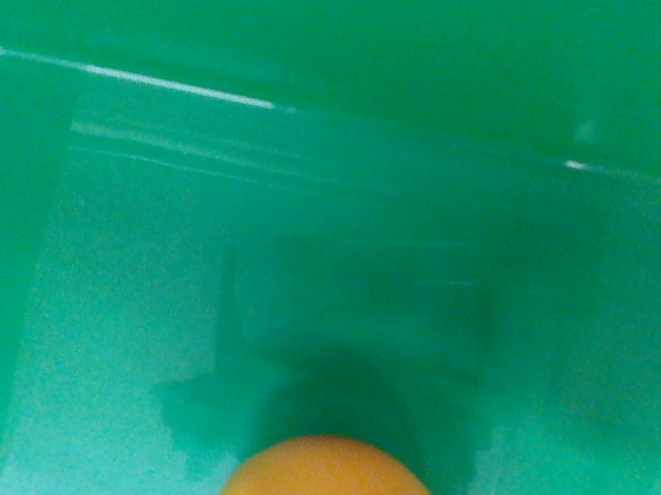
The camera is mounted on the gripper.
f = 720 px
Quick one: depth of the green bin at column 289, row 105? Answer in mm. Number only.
192
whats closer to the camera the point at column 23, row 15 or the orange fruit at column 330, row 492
orange fruit at column 330, row 492
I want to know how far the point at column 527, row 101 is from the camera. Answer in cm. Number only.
17.4
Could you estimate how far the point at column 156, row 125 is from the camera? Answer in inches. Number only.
7.6
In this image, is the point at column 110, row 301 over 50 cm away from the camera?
No
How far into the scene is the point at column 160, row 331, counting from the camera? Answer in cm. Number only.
19.1
